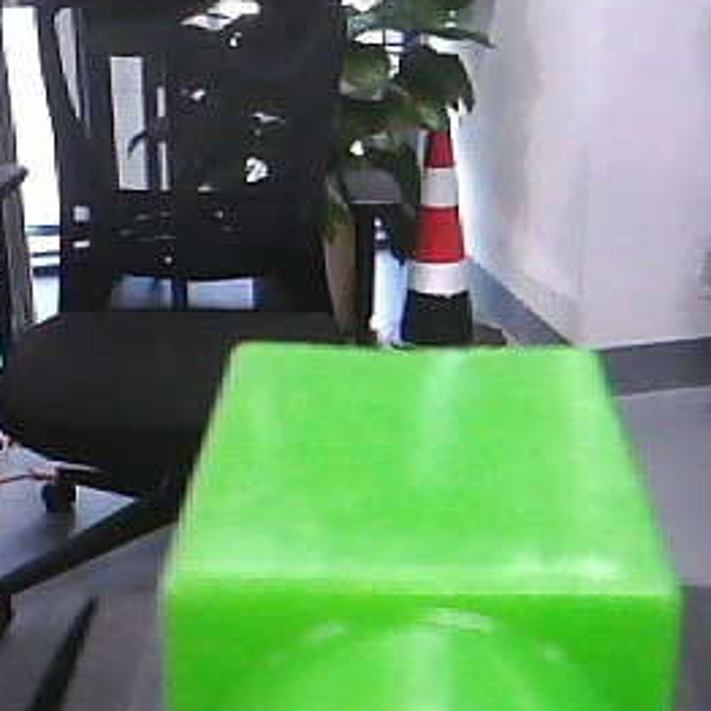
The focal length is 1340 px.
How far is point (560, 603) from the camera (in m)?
0.08
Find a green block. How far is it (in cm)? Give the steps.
Position in the image: (416, 503)
Endpoints: (166, 675), (674, 675)
Size in pixels = 674 − 166 = 508 px
Real size ≈ 3.2 cm
Depth = focal length × real size ÷ size in pixels = 1340 × 3.2 ÷ 508 = 8.4 cm
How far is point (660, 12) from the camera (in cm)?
246.6
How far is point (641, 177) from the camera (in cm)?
256.1
